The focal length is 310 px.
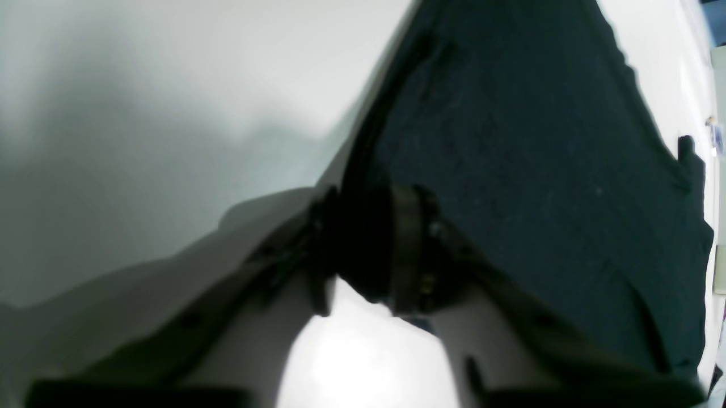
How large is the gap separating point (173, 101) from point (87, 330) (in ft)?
0.24

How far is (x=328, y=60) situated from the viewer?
134mm

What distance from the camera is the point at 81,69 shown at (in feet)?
0.30

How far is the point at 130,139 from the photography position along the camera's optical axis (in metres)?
0.10

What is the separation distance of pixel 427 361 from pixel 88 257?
0.14 m

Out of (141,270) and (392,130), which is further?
(392,130)

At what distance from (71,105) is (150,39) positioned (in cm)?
3.2

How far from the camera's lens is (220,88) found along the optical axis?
0.11 meters

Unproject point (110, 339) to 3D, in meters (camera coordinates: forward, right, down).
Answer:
(0.084, -0.071, 0.037)

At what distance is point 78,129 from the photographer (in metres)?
0.09

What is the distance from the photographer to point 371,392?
0.13 meters

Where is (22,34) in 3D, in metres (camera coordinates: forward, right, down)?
(0.085, -0.099, -0.050)

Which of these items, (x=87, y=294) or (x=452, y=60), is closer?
(x=87, y=294)

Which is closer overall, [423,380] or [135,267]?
[135,267]

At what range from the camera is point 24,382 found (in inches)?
3.19

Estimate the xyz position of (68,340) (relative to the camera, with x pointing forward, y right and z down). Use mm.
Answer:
(85, -84, 37)

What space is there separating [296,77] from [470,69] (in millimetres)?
94

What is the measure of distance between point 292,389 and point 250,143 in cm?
9.5

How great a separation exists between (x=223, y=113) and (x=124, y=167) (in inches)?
1.42

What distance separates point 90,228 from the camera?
91 mm

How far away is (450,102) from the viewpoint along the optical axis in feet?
0.51
